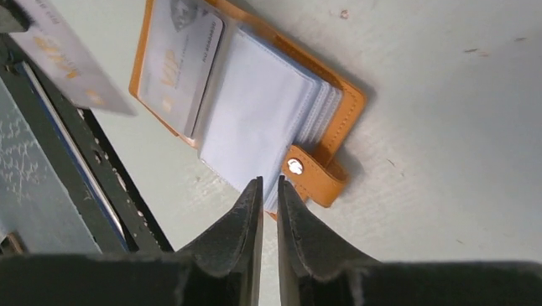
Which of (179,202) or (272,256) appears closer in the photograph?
(272,256)

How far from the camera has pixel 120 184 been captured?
1.127ft

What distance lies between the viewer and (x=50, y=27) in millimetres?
156

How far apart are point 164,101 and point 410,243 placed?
17.8 cm

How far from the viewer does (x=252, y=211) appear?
0.344 feet

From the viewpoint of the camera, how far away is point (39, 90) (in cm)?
37.8

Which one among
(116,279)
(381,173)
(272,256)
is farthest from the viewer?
(272,256)

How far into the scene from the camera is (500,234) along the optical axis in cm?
15.9

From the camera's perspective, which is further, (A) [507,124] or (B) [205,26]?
(B) [205,26]

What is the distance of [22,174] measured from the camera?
1.624ft

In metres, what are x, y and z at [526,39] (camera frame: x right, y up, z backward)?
(0.094, 0.042, -0.130)

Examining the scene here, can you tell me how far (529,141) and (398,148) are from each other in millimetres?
52

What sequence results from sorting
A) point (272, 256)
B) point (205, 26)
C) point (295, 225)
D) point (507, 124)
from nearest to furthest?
1. point (295, 225)
2. point (507, 124)
3. point (205, 26)
4. point (272, 256)

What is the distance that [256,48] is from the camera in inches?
7.27

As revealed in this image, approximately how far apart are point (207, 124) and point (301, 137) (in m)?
0.072

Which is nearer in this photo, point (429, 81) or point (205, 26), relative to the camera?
point (429, 81)

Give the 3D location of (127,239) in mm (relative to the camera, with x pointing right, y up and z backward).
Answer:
(-146, -88, -371)

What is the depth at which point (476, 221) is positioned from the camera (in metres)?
0.163

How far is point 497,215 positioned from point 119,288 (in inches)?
6.66

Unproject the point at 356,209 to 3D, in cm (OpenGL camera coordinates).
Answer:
(4.7, -3.1, -19.9)

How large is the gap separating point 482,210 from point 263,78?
0.393 ft

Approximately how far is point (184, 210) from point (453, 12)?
0.237 meters

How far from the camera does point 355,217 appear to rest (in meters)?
0.201
